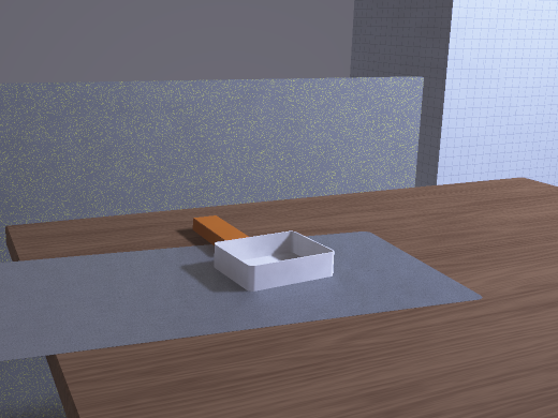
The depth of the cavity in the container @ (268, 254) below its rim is 1 inch.
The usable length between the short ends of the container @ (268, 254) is 4 inches.
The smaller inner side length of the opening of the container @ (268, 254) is 3 inches.
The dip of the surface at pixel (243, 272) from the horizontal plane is 90°.
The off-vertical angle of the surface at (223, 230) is 89°.
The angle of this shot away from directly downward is 75°.
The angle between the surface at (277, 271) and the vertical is 0°.
